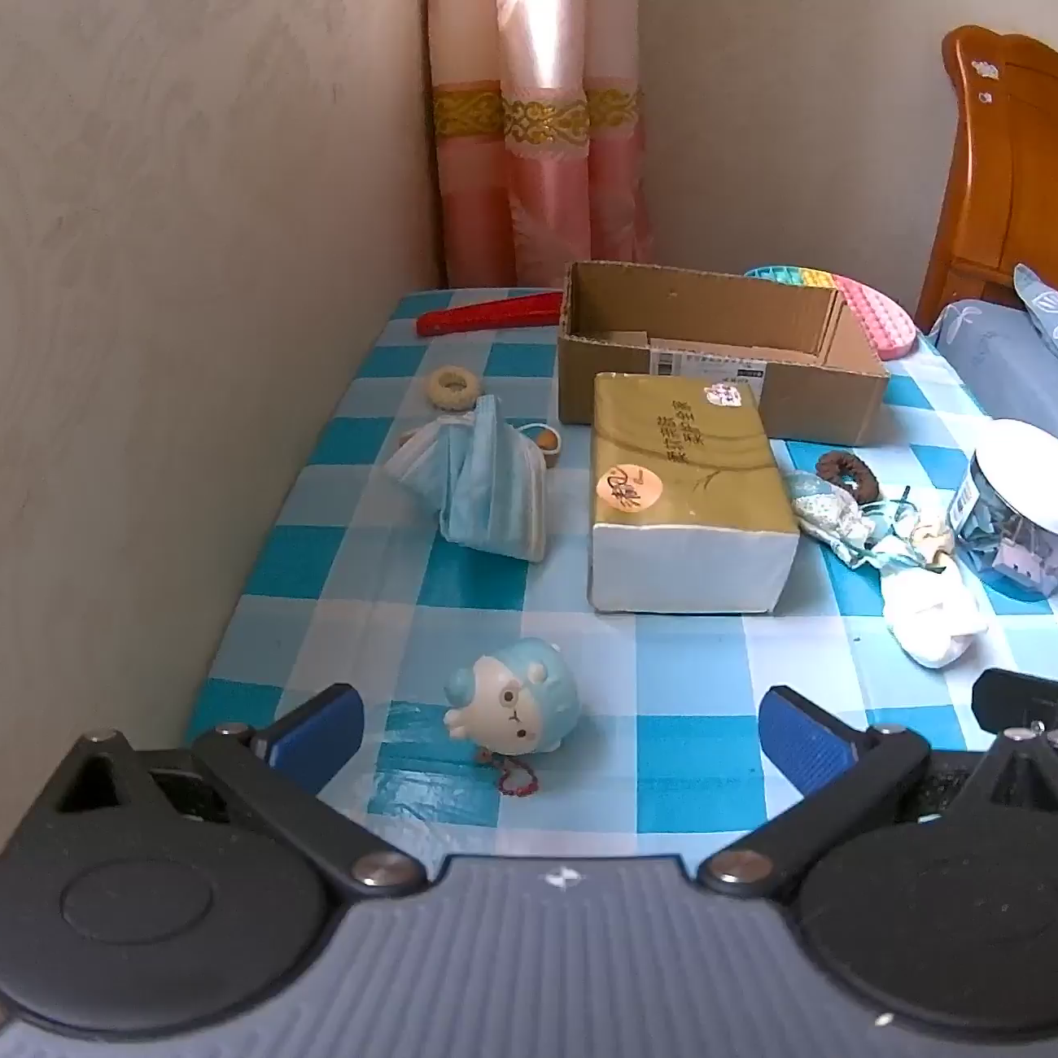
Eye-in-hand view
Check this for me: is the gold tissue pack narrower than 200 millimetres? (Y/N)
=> Y.
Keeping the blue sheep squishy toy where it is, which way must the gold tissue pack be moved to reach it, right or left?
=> Left.
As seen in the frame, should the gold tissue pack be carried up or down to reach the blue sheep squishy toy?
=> Down.
